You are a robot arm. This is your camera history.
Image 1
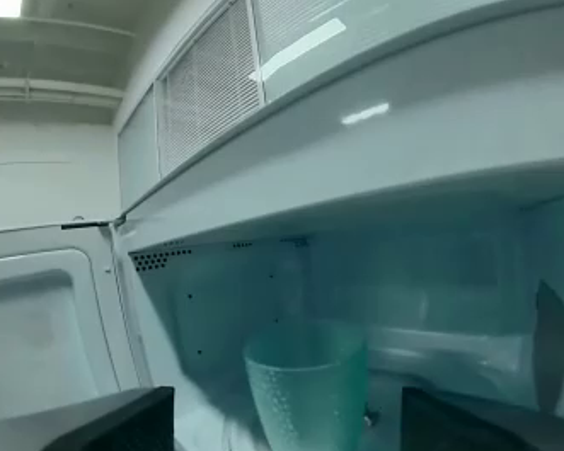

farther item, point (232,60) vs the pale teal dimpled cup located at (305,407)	Point (232,60)
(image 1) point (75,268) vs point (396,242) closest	Point (75,268)
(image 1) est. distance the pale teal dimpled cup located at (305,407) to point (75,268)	20.4 centimetres
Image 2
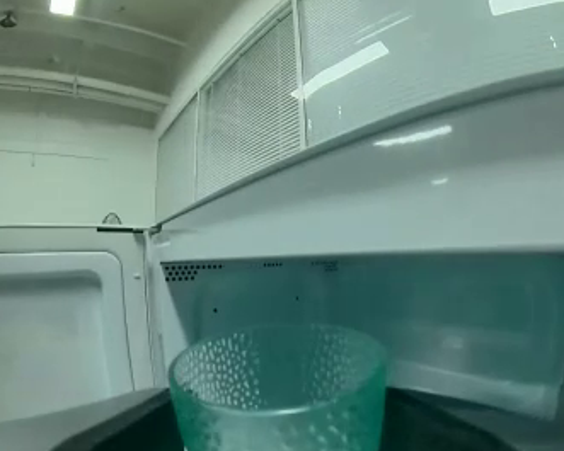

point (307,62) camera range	110.9 centimetres
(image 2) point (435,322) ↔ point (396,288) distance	6.7 centimetres
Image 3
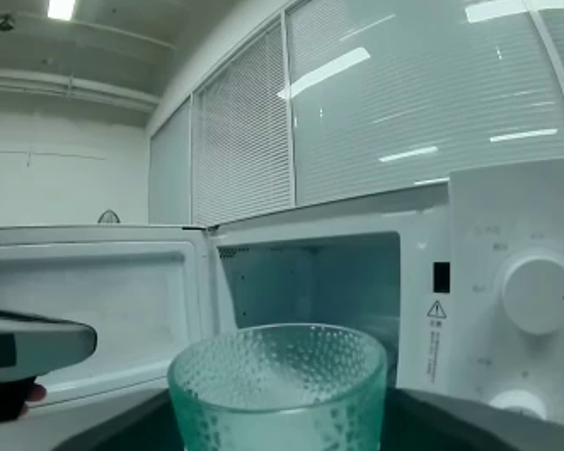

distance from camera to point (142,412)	5.7 centimetres
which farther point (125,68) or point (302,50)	Point (125,68)
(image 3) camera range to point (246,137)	153.3 centimetres
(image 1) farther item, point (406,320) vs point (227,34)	Point (227,34)
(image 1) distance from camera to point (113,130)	265.1 centimetres
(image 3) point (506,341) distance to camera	10.6 centimetres
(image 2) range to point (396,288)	31.9 centimetres
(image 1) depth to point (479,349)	23.5 centimetres
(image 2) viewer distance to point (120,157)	262.0 centimetres
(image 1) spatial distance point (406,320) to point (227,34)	155.9 centimetres
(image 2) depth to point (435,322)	27.8 centimetres
